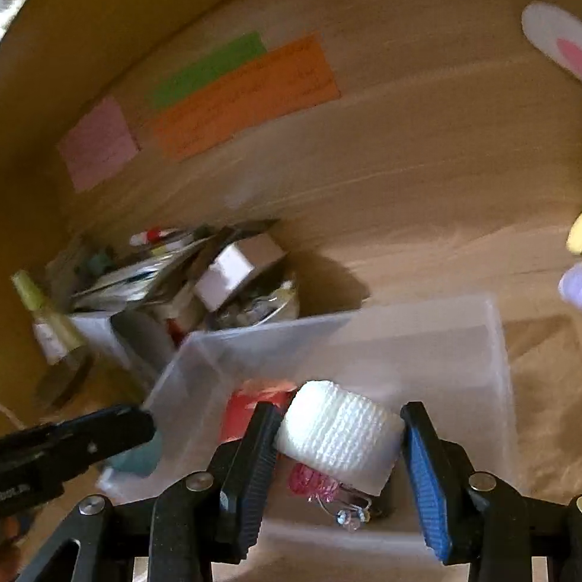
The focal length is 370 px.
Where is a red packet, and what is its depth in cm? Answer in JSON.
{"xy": [255, 390], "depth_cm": 29.8}
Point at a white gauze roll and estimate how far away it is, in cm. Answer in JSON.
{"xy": [335, 430], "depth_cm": 10.2}
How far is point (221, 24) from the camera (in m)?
0.241
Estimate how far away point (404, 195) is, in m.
0.325
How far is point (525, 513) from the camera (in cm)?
6.1
